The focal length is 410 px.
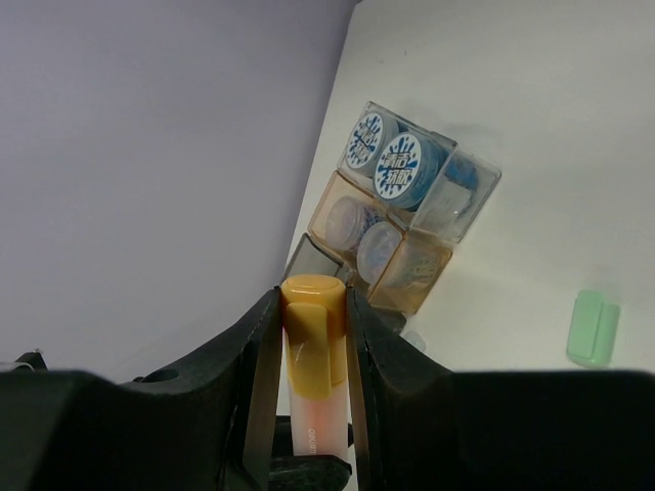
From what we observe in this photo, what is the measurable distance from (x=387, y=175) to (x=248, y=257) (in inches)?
14.22

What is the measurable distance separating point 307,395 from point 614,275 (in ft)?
0.701

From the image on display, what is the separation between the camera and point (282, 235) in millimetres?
678

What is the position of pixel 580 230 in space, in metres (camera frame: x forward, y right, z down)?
(0.273, 0.171, -0.012)

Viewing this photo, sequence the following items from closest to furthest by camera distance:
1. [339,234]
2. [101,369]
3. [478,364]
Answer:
[478,364]
[339,234]
[101,369]

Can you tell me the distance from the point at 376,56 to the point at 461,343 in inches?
16.42

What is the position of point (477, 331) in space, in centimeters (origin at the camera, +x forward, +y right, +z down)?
(32.5, 11.9, 6.7)

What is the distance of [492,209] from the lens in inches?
13.37

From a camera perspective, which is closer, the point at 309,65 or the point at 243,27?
the point at 243,27

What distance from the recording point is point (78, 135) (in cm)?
52.0

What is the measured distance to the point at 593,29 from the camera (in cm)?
29.8

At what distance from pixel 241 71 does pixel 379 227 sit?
1.260 feet

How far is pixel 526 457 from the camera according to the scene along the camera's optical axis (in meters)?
0.029

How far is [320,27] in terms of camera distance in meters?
0.656

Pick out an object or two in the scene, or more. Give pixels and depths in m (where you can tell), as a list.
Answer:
- clear box (466, 195)
- darker box (308, 259): 0.485 m
- amber box (415, 277): 0.361 m

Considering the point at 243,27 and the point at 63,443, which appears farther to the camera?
the point at 243,27

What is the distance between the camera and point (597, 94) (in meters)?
0.285

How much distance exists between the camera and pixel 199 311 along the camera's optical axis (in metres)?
0.630
